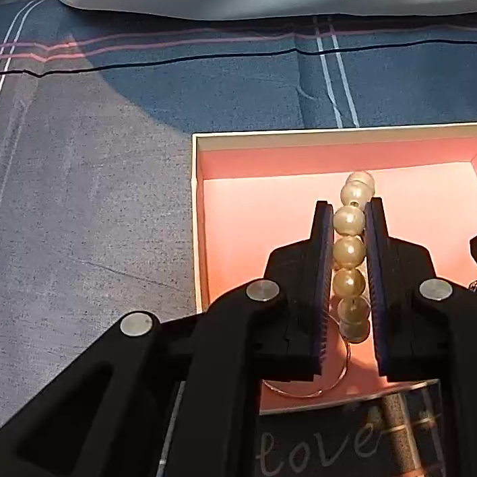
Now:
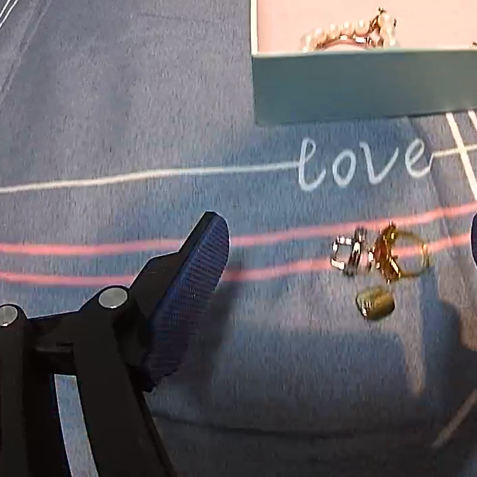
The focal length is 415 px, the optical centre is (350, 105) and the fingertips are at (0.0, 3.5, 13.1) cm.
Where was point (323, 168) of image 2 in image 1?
[281, 460]
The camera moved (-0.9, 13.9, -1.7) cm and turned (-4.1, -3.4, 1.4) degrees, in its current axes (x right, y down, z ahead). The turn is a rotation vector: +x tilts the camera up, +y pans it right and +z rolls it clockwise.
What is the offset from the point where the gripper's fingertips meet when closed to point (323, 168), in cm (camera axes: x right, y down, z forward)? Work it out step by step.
Match in image 1: (281, 460)
Lens distortion: too large to triangulate
Depth ≈ 17.9 cm
Right of the camera = (x − centre x) × depth / focal length = (323 − 350) × 17.9 / 415 = -1.2 cm
Down from the camera = (y − centre y) × depth / focal length = (168 − 105) × 17.9 / 415 = 2.7 cm
From the fingertips = (right, down, depth) − fingertips = (-1.2, 2.7, 17.9) − (0.0, 3.5, 13.1) = (-1.2, -0.8, 4.8) cm
If I closed now, would that point be between the fingertips? no
